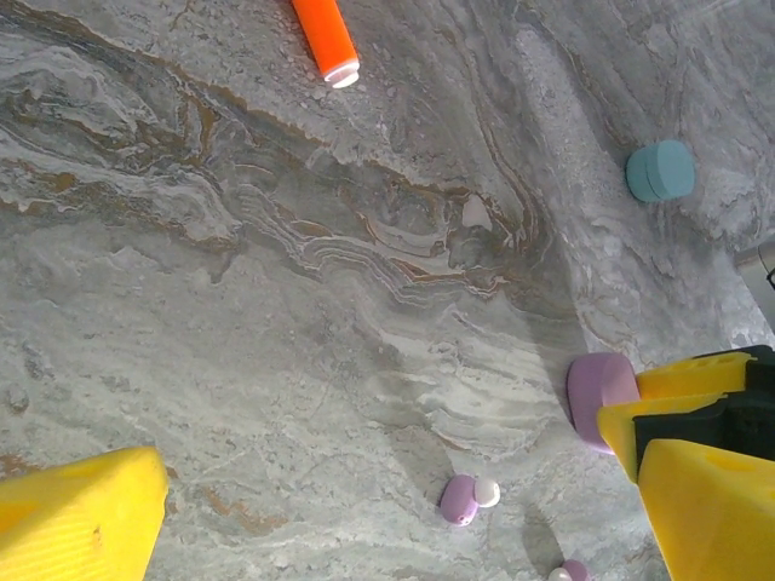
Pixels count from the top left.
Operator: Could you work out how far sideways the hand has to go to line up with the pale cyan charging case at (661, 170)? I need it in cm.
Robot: Right by 17.8 centimetres.
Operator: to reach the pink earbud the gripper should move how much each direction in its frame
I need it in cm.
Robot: Right by 2.7 centimetres / down by 10.0 centimetres / forward by 8.0 centimetres.
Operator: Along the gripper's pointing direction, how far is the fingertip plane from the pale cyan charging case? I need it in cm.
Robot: About 25.8 centimetres.
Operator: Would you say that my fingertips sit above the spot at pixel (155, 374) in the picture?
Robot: No.
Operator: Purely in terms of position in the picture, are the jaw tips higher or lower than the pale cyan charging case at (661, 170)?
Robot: Lower.
